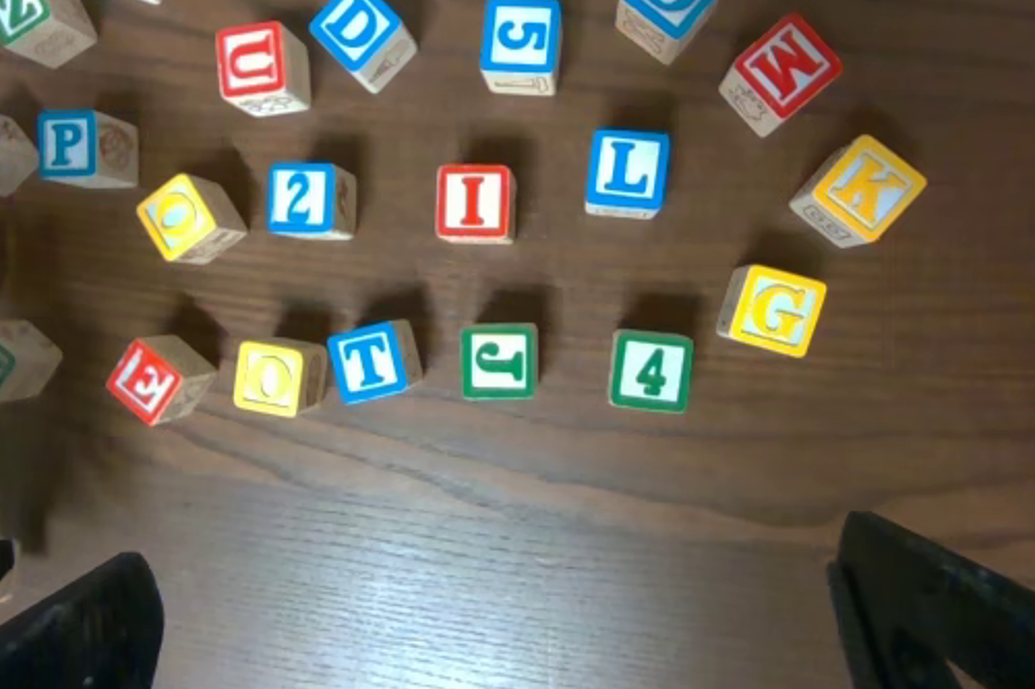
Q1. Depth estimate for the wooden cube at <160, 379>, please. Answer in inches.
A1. Depth: 11.9 in.

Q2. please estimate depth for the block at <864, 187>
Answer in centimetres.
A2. That's 25.3 cm.

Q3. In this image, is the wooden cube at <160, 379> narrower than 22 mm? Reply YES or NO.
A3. NO

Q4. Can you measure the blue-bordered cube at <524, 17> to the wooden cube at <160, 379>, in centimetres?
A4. Estimated: 22.2 cm.

